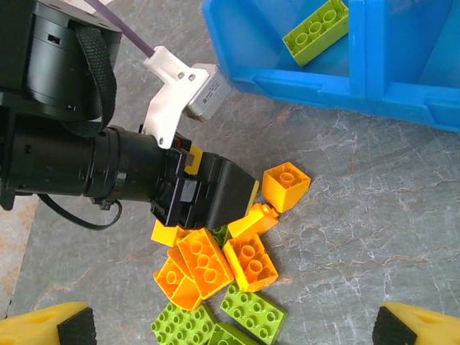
With the orange lego at 284,185 as the reference, the blue bin at 413,61 lies to the right in the picture.
The way the blue bin at 413,61 must go, vertically in the frame, to land at the orange two-by-four brick at 206,262 is down.
Horizontal move in the image needed to bring the blue bin at 413,61 to the orange two-by-four brick at 206,262: left.
Looking at the image, the orange lego at 284,185 is positioned relative to the orange two-by-four brick at 206,262 in this vertical direction: up.
